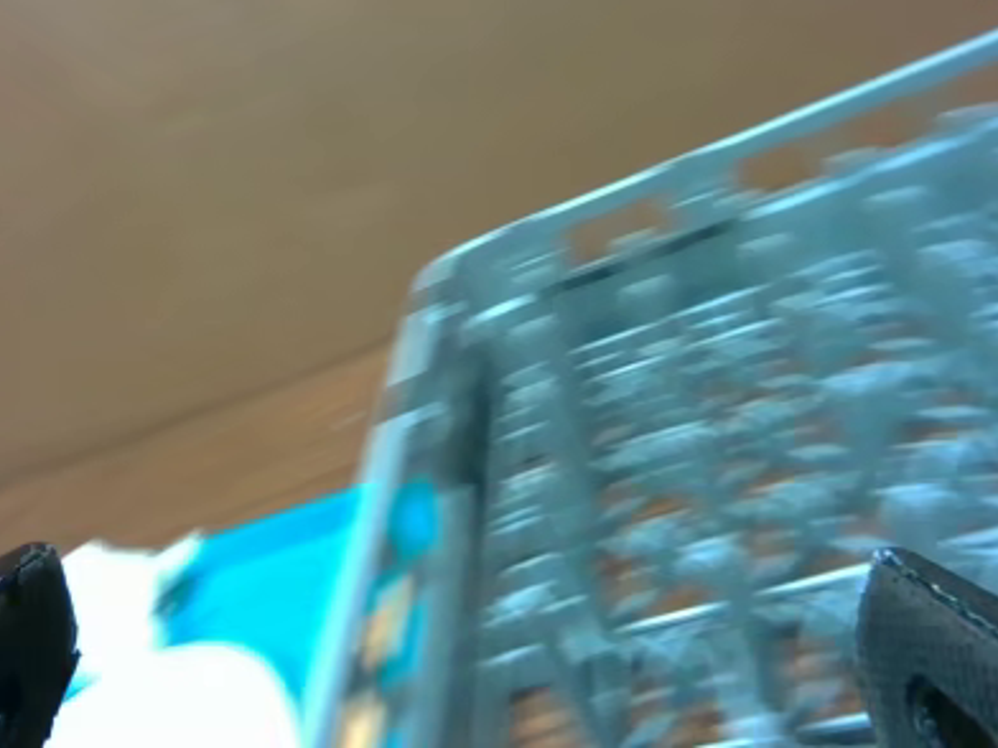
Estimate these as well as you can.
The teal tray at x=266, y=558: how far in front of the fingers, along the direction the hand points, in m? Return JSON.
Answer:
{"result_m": 0.287}
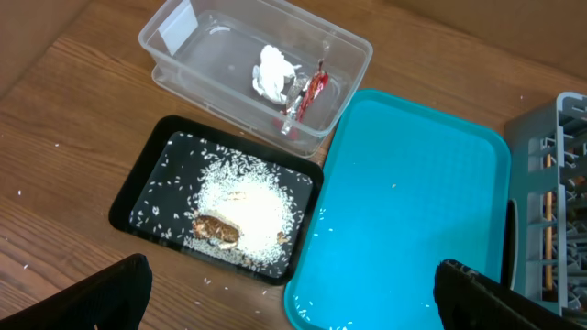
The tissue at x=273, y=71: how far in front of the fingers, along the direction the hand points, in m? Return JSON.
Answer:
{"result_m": 0.441}
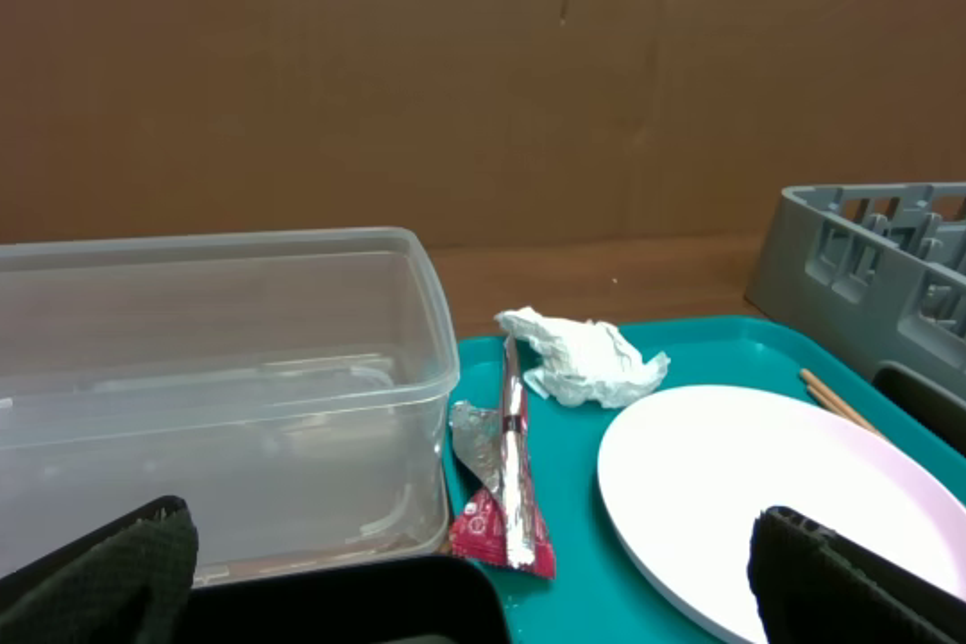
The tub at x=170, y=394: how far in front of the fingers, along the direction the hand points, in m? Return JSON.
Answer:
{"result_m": 0.248}
